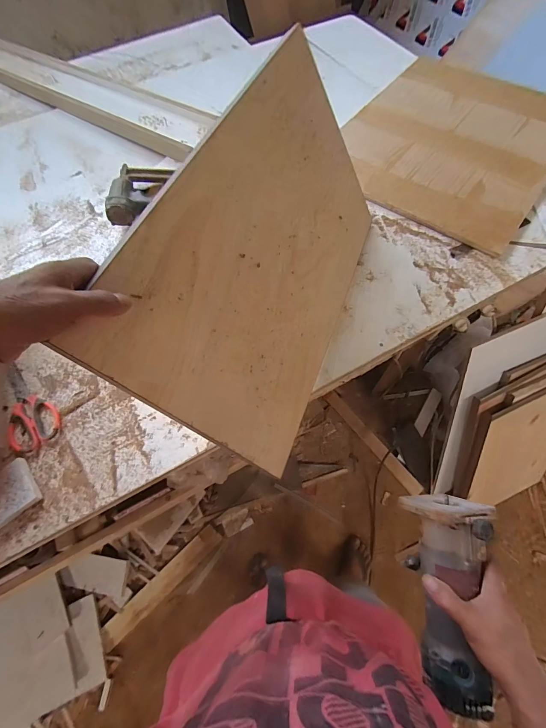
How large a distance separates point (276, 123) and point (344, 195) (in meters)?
0.209

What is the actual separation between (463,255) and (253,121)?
520 millimetres

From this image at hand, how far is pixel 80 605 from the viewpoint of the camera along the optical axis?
1037 millimetres

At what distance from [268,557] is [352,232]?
3.575 feet

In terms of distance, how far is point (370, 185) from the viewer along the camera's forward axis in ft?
2.503

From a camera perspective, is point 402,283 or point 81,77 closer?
point 402,283

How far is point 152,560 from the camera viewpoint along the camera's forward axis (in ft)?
3.625

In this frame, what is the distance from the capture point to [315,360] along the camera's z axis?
21.90 inches

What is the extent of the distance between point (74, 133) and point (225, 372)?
3.358 ft

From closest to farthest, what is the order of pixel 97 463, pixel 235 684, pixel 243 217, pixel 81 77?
pixel 235 684
pixel 243 217
pixel 97 463
pixel 81 77

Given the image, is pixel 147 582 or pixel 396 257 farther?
pixel 147 582

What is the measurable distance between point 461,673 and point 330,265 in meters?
0.583

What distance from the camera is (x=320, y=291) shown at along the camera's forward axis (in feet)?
1.835

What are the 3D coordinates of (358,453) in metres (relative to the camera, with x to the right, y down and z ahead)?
(0.338, 0.354, 1.265)

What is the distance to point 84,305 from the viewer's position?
24.8cm

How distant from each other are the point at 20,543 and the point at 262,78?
0.758 m

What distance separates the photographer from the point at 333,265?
593 millimetres

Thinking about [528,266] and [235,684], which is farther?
[528,266]

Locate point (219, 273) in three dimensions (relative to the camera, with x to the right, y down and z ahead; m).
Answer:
(-0.064, -0.109, 0.382)

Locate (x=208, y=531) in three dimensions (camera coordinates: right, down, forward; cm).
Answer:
(-23.5, 60.9, 116.2)

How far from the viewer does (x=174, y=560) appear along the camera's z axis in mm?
1120

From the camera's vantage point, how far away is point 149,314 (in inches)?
12.21

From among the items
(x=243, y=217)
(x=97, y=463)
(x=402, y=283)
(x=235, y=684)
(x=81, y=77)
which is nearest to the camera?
(x=235, y=684)
